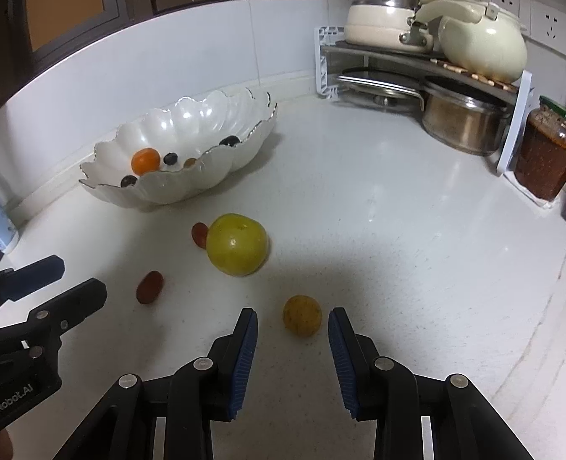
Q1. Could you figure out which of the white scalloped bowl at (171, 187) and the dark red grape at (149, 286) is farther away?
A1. The white scalloped bowl.

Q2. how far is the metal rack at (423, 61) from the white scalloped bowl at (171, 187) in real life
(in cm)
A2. 39.9 cm.

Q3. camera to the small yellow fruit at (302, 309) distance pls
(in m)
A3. 0.158 m.

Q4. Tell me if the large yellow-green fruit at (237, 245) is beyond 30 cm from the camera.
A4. No.

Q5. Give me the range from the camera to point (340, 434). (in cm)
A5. 11.5 cm.

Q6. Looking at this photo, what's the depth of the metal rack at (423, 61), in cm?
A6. 29.7 cm.

